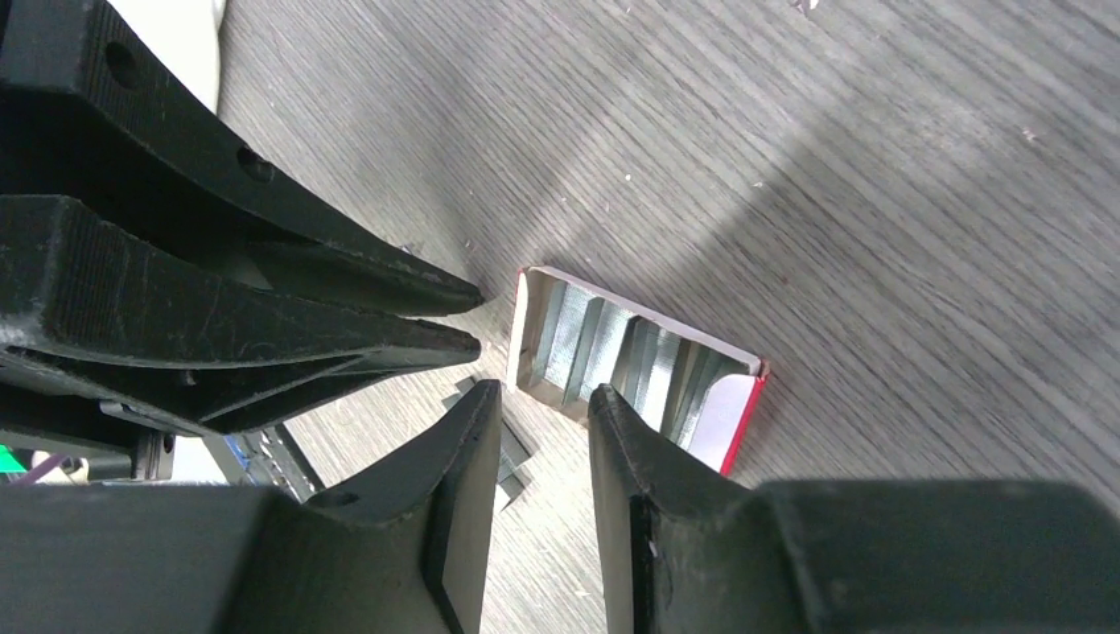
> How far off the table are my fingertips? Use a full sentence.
The tool tip's height over the table is 1.0 in.
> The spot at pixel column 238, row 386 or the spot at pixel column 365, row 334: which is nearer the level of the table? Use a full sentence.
Of the spot at pixel column 238, row 386 and the spot at pixel column 365, row 334, the spot at pixel column 365, row 334 is lower.
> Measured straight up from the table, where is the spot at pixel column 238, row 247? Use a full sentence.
Measured up from the table, the spot at pixel column 238, row 247 is at 2.7 in.
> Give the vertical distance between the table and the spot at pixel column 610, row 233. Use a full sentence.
The spot at pixel column 610, row 233 is 0.0 in above the table.
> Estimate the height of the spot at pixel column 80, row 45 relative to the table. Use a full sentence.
Measured up from the table, the spot at pixel column 80, row 45 is at 3.7 in.
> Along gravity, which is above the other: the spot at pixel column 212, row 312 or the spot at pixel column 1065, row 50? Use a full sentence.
The one that's higher is the spot at pixel column 212, row 312.
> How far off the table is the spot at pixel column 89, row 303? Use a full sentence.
The spot at pixel column 89, row 303 is 4.2 in above the table.
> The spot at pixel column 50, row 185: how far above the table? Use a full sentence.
The spot at pixel column 50, row 185 is 4.0 in above the table.
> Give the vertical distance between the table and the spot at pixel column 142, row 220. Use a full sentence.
Relative to the table, the height of the spot at pixel column 142, row 220 is 3.3 in.
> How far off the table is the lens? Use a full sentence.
The camera is 5.0 in above the table.
